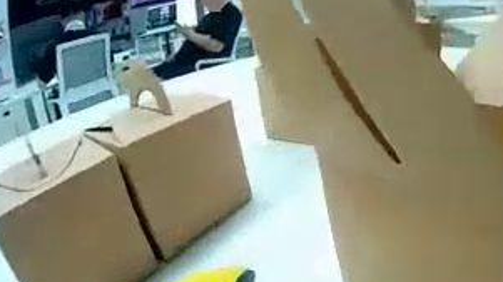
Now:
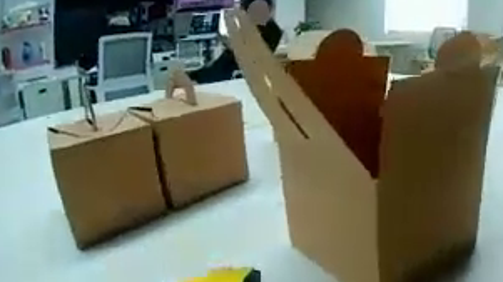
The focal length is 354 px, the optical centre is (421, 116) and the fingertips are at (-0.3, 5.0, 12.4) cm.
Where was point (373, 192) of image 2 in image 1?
out of view
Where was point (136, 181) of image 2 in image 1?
[111, 234]
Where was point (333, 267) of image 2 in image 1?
out of view
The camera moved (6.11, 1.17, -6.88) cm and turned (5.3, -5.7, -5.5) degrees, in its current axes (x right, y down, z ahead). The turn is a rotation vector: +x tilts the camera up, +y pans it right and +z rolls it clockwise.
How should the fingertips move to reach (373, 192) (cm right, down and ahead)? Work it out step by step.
Match in image 1: out of view, so can't triangulate
Depth by eye ≈ 15.1 cm
Right of the camera = (x − centre x) × depth / focal length = (373 − 421) × 15.1 / 354 = -2.0 cm
Down from the camera = (y − centre y) × depth / focal length = (192 − 116) × 15.1 / 354 = 3.2 cm
Offset = (right, down, depth) − fingertips = (-2.0, 3.2, 15.1) − (-0.3, 5.0, 12.4) = (-1.7, -1.8, 2.7) cm
Between the fingers? no
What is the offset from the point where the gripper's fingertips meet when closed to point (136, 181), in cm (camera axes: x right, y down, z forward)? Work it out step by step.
Match in image 1: (111, 234)
Lens distortion: too large to triangulate
Depth by eye ≈ 21.2 cm
Right of the camera ≈ -23.0 cm
Down from the camera ≈ 5.2 cm
Offset = (right, down, depth) − fingertips = (-23.0, 5.2, 21.2) − (-0.3, 5.0, 12.4) = (-22.7, 0.2, 8.8) cm
Between the fingers? no
